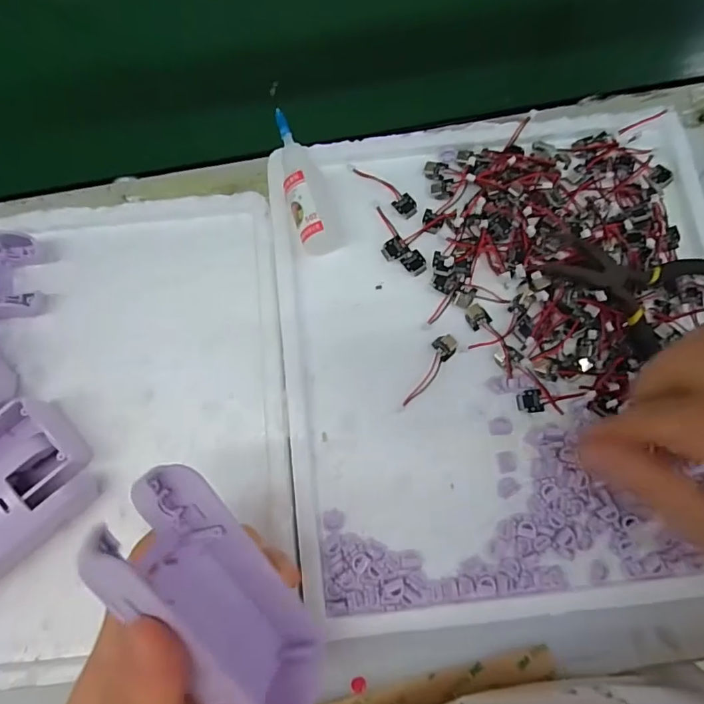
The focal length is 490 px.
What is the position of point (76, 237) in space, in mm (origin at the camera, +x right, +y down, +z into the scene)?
(-165, -68, 294)

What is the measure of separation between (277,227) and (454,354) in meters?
0.126

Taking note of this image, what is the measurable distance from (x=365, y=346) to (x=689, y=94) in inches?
11.27

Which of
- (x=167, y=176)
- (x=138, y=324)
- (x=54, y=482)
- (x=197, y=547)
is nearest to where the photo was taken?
(x=197, y=547)

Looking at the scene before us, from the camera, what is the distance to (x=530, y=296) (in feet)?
0.921

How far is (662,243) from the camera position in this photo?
0.281 metres

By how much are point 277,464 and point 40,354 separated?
153 millimetres

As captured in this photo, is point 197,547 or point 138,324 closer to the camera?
point 197,547

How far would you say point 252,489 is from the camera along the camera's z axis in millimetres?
258

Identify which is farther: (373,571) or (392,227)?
(392,227)

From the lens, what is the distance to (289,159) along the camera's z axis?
29.0cm

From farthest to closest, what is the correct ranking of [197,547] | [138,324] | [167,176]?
[167,176]
[138,324]
[197,547]

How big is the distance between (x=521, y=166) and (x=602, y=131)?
5.7 centimetres

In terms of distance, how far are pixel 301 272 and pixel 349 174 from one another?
69 mm

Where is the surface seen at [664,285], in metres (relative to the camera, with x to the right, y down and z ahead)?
(0.176, -0.037, 0.278)

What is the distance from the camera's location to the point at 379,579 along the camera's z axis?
251mm

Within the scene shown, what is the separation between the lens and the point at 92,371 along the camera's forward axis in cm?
28.1

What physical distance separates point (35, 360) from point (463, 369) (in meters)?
0.243

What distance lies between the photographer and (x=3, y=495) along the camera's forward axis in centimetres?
23.7

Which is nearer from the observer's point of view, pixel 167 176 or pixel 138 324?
pixel 138 324

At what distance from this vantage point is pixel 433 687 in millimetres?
256

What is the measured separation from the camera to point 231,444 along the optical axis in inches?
10.54

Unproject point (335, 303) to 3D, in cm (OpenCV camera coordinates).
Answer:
(-0.9, -2.8, 28.4)
